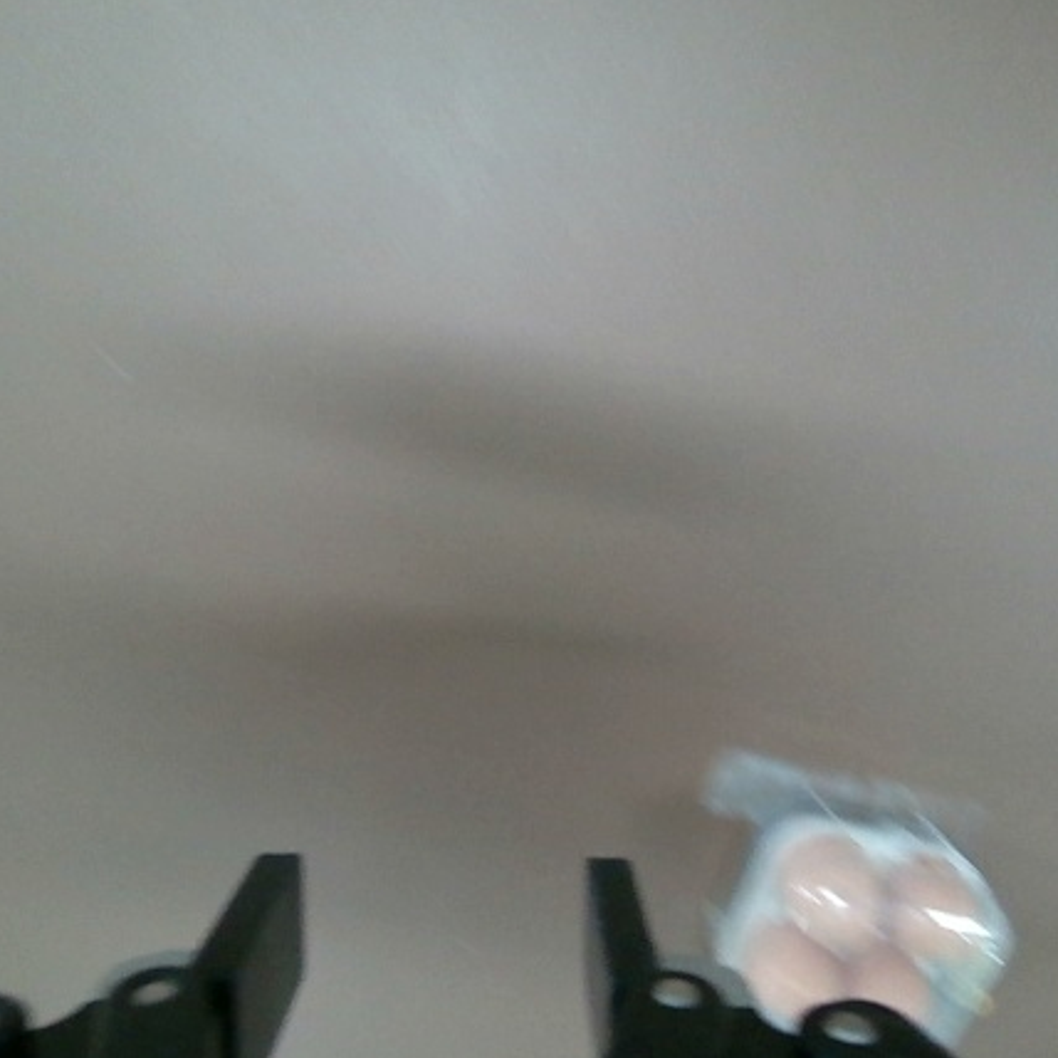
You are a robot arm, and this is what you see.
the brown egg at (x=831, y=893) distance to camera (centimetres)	41.3
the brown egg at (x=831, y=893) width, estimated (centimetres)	4.1
